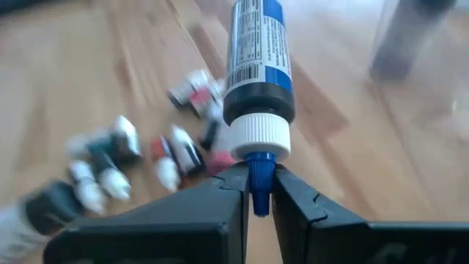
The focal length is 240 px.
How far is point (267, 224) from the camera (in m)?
0.173
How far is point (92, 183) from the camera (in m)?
0.191
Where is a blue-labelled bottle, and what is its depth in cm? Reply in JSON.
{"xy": [259, 105], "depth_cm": 10.5}
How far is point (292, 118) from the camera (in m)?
0.114
